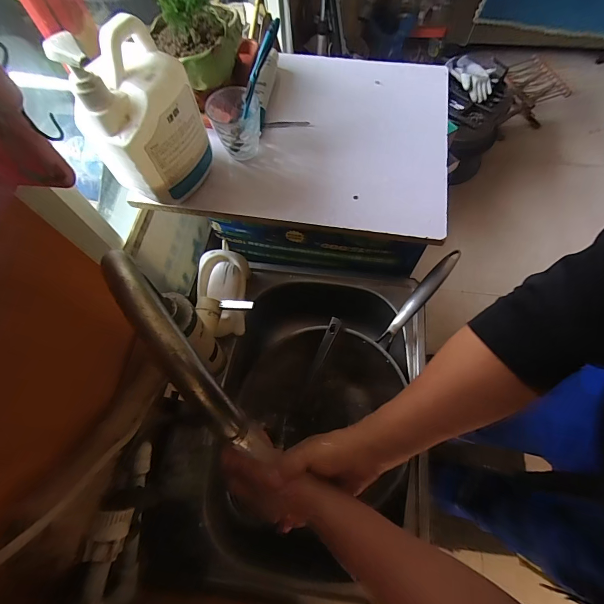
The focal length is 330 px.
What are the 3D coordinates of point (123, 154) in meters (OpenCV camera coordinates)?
(-0.216, -0.179, 0.405)

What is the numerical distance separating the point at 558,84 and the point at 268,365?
187.6cm

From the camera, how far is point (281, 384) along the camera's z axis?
692mm

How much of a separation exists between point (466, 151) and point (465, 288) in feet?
2.073

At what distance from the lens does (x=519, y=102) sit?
166.3 centimetres

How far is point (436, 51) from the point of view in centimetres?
207.5

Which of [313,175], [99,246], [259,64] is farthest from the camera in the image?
[313,175]

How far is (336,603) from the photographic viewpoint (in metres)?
0.449

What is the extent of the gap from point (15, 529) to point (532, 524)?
71.5cm

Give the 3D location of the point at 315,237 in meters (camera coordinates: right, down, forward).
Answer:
(0.024, -0.115, 0.596)

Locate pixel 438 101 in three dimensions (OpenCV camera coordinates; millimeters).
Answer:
(243, -355, 589)

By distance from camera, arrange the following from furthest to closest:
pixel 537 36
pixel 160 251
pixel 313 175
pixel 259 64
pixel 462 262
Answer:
pixel 537 36
pixel 462 262
pixel 160 251
pixel 313 175
pixel 259 64

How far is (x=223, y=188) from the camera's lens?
528 mm

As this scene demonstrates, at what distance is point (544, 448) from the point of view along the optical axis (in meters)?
0.600

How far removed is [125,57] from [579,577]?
0.930 m

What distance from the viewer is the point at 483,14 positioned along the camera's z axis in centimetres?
174.2

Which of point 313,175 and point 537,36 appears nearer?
point 313,175

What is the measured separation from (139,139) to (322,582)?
0.640m

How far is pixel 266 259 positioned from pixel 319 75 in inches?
14.20

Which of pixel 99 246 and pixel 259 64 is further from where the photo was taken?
pixel 259 64

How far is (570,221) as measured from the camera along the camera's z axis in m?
1.566

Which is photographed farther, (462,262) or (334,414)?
(462,262)

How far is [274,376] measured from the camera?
69.2 cm
